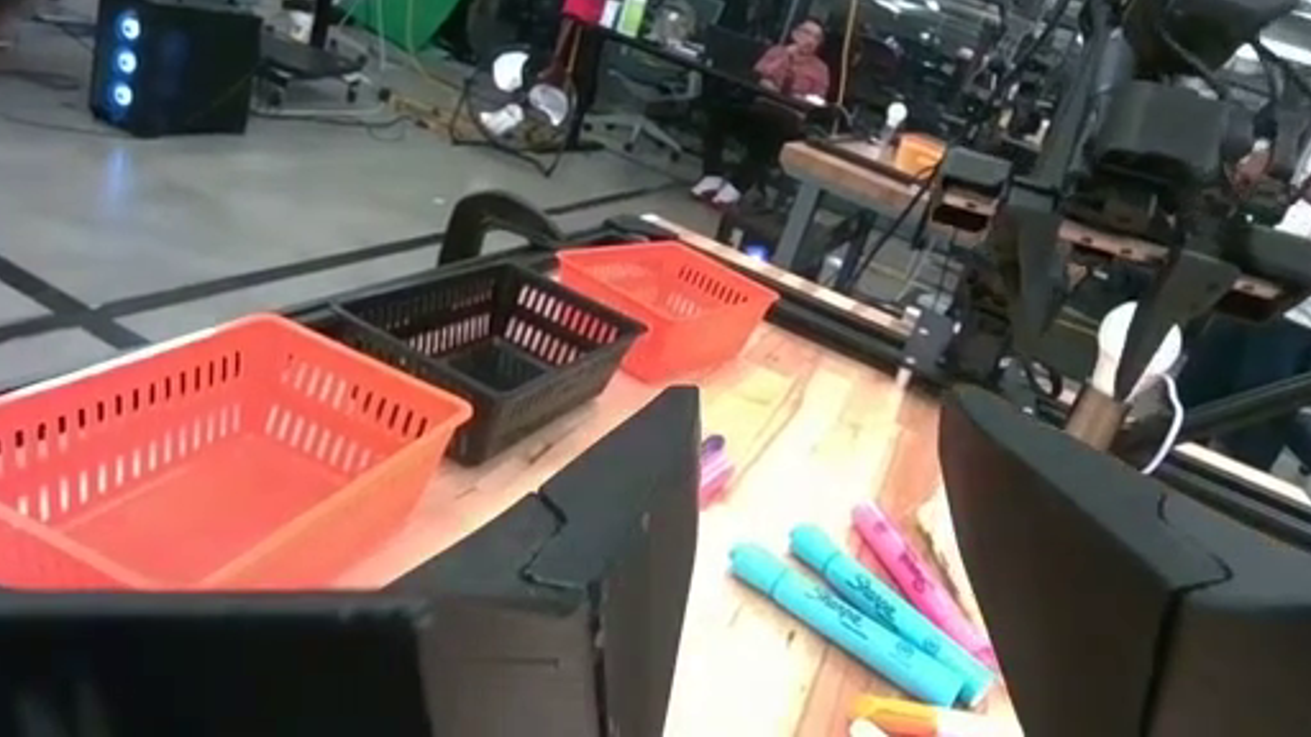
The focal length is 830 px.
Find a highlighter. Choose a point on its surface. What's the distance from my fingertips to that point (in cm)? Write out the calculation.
Where the fingertips would meet: at (830, 429), depth ~ 11.0 cm
Highlighter: at (869, 594), depth ~ 40.5 cm
Ahead = object depth - fingertip depth = 40.5 - 11.0 = 29.5 cm
Right of the fingertips ~ 4.7 cm
Down from the fingertips ~ 13.3 cm
Total distance = sqrt(ahead**2 + right**2 + down**2) = sqrt(29.5**2 + 4.7**2 + 13.3**2) = 32.7 cm
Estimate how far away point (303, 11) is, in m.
4.550
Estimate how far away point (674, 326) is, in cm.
54.7
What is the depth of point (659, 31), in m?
4.704
